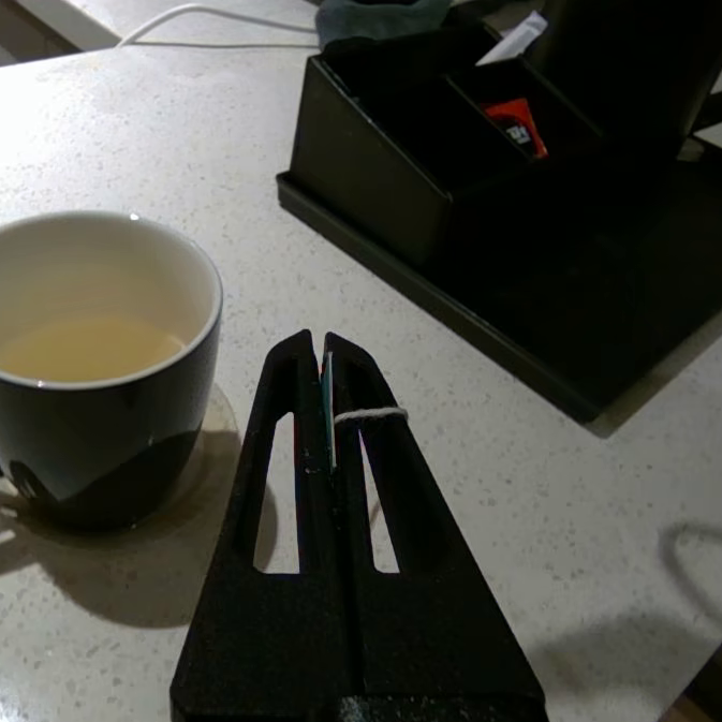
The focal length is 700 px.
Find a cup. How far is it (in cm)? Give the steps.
Location: (69, 275)
Opposite edges: (7, 477), (101, 213)
Size in pixels = √((101 − 7)² + (477 − 213)²) = 280 px
Real size ≈ 10.2 cm
Distance from the camera = focal length × real size / size in pixels = 700 × 10.2 / 280 = 25.5 cm
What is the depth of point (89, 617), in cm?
24.8
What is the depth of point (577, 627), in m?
0.27
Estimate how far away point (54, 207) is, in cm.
42.6
